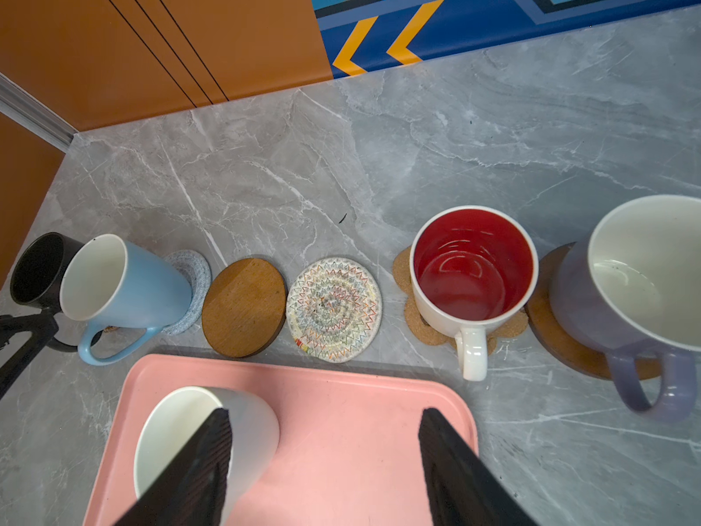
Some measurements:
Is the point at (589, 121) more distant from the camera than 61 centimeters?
no
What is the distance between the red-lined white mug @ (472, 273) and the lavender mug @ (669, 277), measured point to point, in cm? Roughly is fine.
13 centimeters
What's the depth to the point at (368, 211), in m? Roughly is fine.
0.35 meters
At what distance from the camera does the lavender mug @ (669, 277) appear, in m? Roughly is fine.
0.24 meters
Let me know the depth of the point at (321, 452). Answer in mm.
275 millimeters
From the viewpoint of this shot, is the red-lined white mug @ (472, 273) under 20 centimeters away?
no
